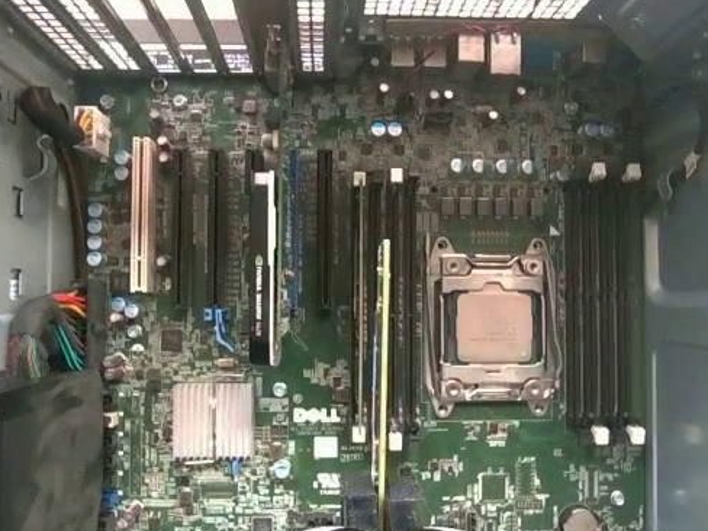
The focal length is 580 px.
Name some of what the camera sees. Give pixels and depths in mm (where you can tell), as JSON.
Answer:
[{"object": "stick", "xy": [383, 361]}, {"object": "square processor socket", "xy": [496, 327], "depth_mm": 325}]

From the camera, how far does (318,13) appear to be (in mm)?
258

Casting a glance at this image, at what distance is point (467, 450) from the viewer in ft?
1.075

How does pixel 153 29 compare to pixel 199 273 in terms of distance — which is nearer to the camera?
pixel 153 29

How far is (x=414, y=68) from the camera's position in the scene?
1.075 ft

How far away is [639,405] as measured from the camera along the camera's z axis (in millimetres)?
331

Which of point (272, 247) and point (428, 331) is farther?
point (428, 331)

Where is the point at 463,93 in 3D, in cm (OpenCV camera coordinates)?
(6.4, -10.0, 33.9)

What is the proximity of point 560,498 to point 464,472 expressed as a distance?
5.8cm

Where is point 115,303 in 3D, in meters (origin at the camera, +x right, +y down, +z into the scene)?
(-0.132, 0.021, 0.314)

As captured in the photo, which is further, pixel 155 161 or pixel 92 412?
pixel 155 161

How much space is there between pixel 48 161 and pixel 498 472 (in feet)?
0.966

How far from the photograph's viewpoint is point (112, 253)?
322 millimetres

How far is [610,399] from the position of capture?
33.1cm

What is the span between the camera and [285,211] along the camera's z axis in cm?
27.8

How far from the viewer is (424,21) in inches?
12.03

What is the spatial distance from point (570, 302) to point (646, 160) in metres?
0.095

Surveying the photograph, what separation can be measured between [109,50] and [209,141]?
0.069 meters
